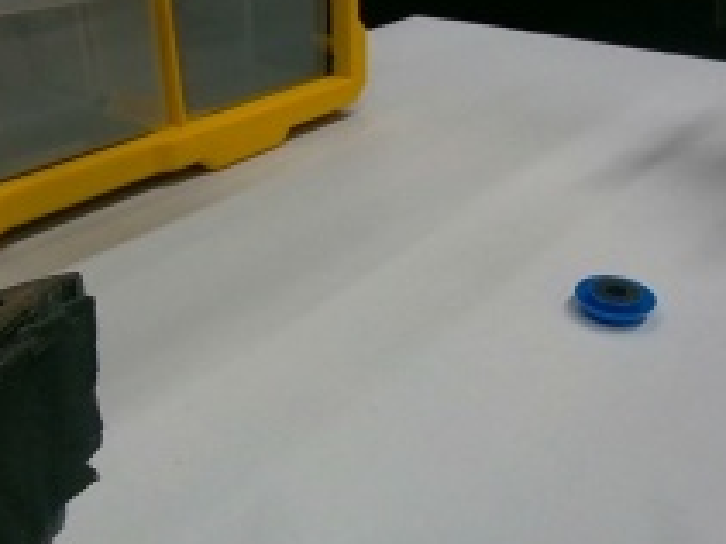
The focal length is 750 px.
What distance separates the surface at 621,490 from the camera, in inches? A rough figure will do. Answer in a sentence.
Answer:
It's about 8 inches away.
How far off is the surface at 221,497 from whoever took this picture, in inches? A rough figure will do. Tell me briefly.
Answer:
Maybe 8 inches.
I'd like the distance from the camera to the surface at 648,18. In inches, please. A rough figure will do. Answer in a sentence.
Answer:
It's roughly 26 inches from the lens.
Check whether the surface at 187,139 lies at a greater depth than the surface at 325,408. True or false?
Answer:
true
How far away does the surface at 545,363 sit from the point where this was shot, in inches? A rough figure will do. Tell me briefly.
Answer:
10 inches.
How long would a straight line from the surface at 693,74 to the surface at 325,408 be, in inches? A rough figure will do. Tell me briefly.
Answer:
Close to 18 inches.
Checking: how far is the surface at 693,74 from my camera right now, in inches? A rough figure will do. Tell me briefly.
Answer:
22 inches from the camera.
